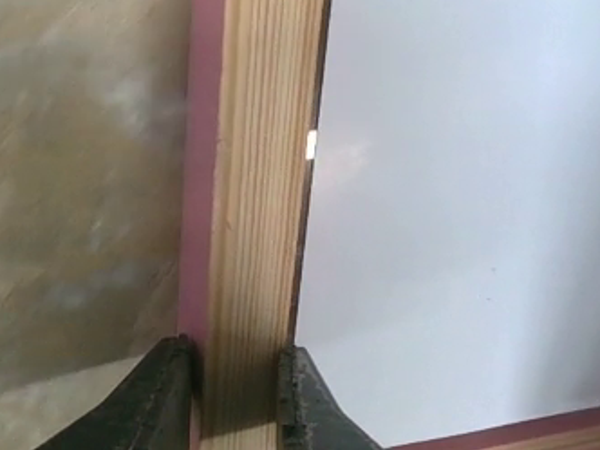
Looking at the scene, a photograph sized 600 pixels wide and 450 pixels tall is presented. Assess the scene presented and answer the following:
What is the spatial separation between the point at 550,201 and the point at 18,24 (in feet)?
0.378

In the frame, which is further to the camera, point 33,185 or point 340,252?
point 340,252

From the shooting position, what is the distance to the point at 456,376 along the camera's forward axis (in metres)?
0.186

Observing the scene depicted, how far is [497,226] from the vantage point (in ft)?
0.559

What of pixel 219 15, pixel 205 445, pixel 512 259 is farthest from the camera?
pixel 512 259

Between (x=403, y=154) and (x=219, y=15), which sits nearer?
(x=219, y=15)

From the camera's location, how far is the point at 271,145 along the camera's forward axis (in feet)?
0.427

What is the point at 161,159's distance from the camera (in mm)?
136

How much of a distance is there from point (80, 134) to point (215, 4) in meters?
0.032

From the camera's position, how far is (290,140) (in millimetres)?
131

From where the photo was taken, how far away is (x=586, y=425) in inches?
8.27

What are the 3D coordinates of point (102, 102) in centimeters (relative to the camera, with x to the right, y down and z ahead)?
(-3.3, -2.0, 12.8)

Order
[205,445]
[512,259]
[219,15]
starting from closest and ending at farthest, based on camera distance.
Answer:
1. [219,15]
2. [205,445]
3. [512,259]

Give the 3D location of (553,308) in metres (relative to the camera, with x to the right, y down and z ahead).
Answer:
(0.061, 0.020, 0.189)

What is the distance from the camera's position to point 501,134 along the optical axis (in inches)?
6.27

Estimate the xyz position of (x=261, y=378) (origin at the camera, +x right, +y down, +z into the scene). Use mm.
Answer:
(-8, 29, 148)

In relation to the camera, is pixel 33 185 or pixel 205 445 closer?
pixel 33 185

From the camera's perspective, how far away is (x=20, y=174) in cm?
12.8

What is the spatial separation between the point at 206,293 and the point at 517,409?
10.2 centimetres

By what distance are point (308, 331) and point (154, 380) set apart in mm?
51

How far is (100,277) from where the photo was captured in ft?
0.463

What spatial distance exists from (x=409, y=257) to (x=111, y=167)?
0.066 meters
